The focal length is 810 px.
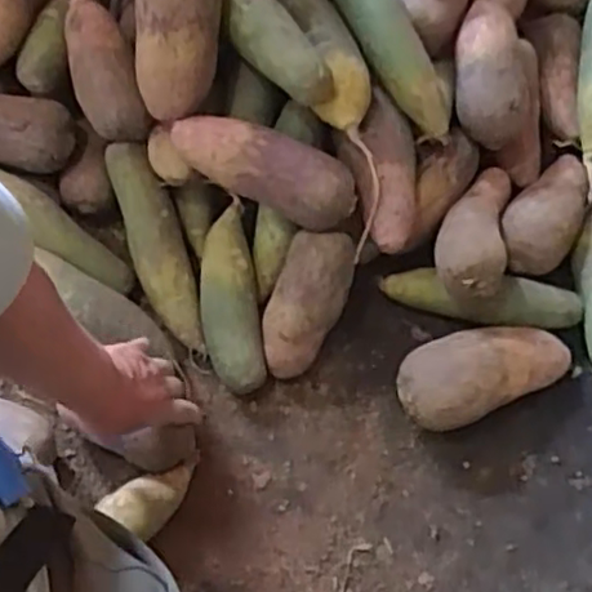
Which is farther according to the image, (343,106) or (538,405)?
(538,405)

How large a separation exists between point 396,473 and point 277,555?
134 millimetres

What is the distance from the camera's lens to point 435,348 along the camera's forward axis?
76.2 cm

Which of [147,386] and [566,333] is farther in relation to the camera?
[566,333]

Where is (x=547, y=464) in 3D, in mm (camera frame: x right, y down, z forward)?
(236, 158, 787)

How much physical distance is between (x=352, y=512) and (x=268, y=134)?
0.36 m

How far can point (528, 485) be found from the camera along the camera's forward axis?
781mm

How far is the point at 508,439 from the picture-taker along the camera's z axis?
2.605ft

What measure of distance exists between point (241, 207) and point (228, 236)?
34 millimetres

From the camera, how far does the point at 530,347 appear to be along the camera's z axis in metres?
0.77

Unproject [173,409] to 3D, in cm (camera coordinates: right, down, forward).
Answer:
(-10.6, 9.7, 69.4)

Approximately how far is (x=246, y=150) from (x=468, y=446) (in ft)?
1.16

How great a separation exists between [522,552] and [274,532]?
0.23 m

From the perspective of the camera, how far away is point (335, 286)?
75.2 cm

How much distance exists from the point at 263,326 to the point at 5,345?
347 millimetres

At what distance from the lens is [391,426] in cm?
79.5

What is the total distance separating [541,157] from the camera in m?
0.87

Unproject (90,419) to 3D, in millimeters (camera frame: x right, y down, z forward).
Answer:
(-154, 93, 604)

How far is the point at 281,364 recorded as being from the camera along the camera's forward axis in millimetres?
760

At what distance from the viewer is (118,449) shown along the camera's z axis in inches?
29.09

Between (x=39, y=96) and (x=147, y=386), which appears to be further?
(x=39, y=96)
